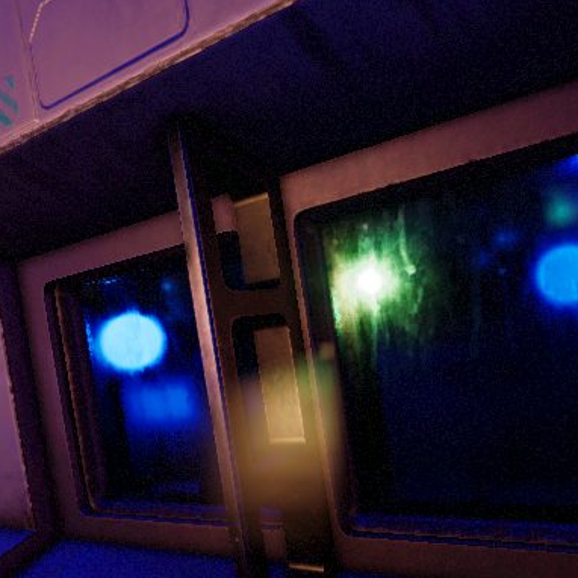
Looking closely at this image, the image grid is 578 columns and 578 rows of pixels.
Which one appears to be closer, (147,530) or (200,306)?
(200,306)

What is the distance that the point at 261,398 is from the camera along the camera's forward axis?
6.53 ft

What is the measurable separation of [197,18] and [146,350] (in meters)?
1.53

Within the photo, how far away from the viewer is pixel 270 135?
1.51m

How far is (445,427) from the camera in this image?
1.58 m

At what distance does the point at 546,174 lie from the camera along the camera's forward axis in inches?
56.2

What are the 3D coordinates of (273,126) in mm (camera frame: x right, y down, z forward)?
(-37, -464, 1470)

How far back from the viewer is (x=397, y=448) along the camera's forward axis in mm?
1674

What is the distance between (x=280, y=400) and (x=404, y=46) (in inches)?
43.3

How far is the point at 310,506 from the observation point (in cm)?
158

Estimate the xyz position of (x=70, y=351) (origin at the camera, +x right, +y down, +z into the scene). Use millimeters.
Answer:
(-1064, 323, 2484)

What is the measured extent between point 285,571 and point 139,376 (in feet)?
3.76

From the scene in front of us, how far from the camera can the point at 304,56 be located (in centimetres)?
122

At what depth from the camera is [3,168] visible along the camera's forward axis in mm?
1731

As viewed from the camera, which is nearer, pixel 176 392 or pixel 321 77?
pixel 321 77

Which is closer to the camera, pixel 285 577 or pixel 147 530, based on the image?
pixel 285 577

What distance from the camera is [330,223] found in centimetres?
182

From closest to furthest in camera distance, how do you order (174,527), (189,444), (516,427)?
1. (516,427)
2. (174,527)
3. (189,444)

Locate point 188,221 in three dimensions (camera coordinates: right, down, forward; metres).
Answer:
(-0.27, -0.18, 1.42)

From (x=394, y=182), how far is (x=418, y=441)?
2.89 feet

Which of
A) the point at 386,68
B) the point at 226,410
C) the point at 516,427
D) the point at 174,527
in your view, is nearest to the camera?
the point at 386,68

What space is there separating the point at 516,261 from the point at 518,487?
28.8 inches

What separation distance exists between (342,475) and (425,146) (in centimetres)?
114
